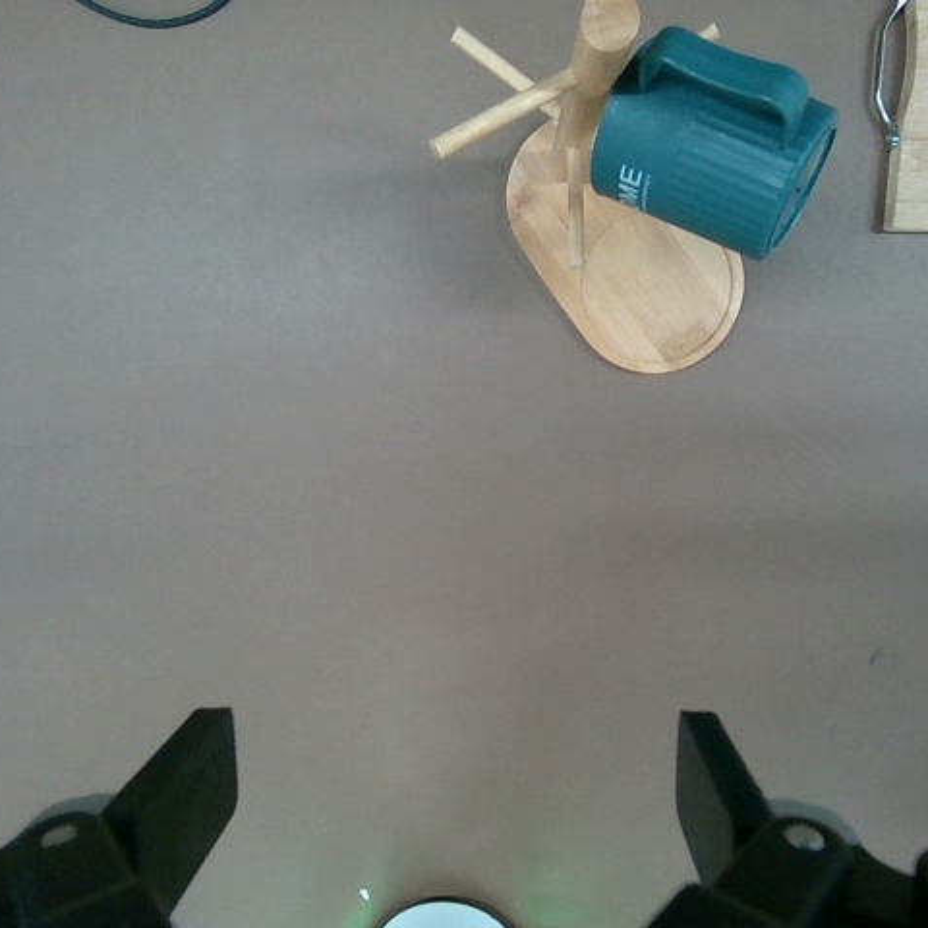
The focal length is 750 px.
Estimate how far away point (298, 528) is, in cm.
64.4
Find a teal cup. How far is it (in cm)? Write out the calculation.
Pixel: (714, 140)
Opposite edges: (677, 224), (748, 57)
Size in the image = sqrt((748 - 677)^2 + (224 - 57)^2) = 181 px
True size: about 8.1 cm
Depth = focal length * true size / size in the image = 750 * 8.1 / 181 = 33.6 cm
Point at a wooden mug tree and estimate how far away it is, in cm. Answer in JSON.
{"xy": [644, 289], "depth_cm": 59.2}
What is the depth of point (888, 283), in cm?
59.7
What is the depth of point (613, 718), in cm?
67.2
